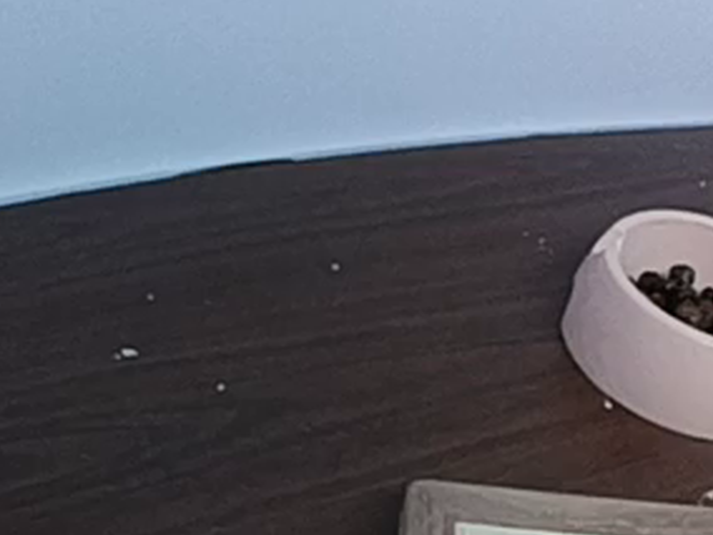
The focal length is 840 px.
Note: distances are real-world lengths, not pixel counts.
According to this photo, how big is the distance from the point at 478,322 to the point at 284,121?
0.24 metres

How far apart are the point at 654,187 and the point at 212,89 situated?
1.138ft

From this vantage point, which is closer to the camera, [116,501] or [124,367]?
[116,501]

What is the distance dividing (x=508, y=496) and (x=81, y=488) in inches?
7.31

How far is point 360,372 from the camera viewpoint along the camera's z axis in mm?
431

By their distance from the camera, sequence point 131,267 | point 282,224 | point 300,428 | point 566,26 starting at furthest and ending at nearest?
point 566,26, point 282,224, point 131,267, point 300,428

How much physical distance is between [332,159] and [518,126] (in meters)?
0.19

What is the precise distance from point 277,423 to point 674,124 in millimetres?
581

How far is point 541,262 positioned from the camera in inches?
20.99

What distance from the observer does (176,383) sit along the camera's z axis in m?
0.41

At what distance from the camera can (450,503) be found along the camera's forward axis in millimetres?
333

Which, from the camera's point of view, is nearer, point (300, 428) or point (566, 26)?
point (300, 428)

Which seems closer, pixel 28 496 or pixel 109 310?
pixel 28 496

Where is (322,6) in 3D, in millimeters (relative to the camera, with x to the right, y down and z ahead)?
(-24, -187, 589)

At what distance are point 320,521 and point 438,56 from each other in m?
0.41

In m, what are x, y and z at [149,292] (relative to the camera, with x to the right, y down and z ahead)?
(-0.117, 0.013, 0.469)

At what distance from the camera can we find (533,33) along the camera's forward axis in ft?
2.20

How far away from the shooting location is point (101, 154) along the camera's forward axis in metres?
0.58

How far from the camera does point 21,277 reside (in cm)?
47.4

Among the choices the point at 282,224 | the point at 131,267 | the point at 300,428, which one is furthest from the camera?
the point at 282,224

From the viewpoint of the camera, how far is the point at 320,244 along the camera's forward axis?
524mm

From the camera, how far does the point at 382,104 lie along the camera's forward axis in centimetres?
65.3

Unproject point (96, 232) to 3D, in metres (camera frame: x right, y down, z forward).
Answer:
(-0.163, -0.024, 0.516)
